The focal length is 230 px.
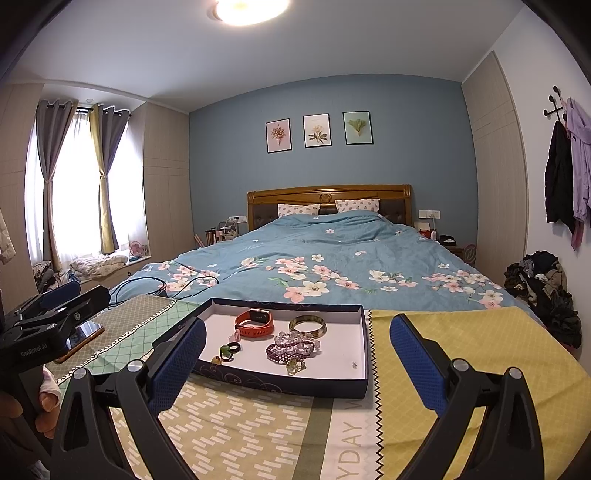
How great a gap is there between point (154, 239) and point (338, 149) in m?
2.334

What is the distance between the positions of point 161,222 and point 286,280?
2349mm

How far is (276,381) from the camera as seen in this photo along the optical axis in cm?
21.7

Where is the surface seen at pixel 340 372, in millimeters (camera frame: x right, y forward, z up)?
(58, 251, -168)

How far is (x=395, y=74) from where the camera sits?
1950 millimetres

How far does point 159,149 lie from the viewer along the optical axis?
7.527 feet

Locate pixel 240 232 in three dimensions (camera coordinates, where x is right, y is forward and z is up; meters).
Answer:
(-0.684, 2.784, 0.103)

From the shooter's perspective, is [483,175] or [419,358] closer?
[419,358]

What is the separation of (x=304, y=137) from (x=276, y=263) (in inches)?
76.73

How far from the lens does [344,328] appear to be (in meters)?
0.356

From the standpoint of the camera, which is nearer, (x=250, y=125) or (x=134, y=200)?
(x=134, y=200)

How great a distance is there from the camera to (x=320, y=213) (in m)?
2.319

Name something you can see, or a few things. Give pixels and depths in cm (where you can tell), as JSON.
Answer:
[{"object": "phone", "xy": [83, 334]}, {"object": "red smartwatch", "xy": [255, 322]}, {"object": "brown bangle", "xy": [307, 325]}, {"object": "green ring", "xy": [227, 349]}, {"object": "shallow dark blue box", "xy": [280, 384], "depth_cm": 21.7}]

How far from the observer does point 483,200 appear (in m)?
1.815

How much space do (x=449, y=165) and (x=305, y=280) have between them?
7.533 feet

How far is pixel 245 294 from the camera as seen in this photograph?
0.657 meters

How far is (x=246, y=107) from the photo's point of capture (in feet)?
8.233

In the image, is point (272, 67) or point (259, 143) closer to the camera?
point (272, 67)
